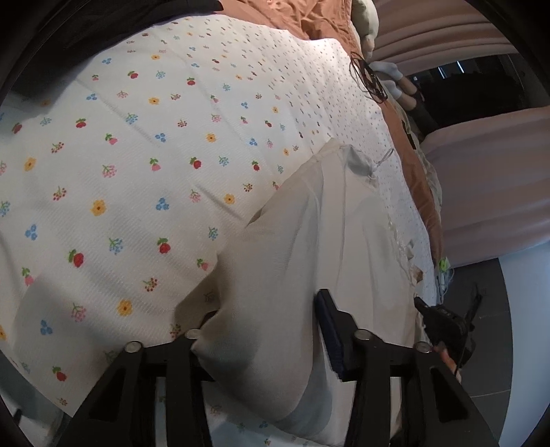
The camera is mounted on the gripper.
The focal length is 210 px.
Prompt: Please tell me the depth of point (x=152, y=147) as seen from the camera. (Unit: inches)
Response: 3.7 inches

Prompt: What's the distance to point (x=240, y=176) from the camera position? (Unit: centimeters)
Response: 13.6 centimeters

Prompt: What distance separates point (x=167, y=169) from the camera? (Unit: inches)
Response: 3.9 inches

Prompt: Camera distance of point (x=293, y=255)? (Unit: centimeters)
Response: 11.4 centimeters

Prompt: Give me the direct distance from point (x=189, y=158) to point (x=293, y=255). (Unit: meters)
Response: 0.083 meters

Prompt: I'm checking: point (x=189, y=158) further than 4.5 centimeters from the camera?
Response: yes

